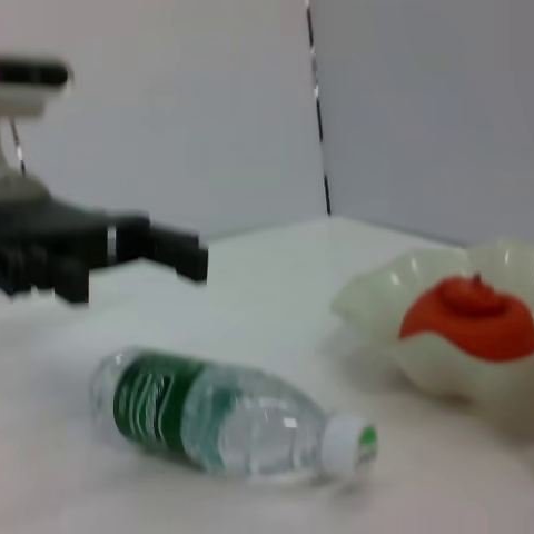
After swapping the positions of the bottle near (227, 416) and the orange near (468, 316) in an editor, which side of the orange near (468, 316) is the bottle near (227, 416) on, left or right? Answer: Right.
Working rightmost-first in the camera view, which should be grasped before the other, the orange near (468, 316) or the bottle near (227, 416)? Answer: The orange.
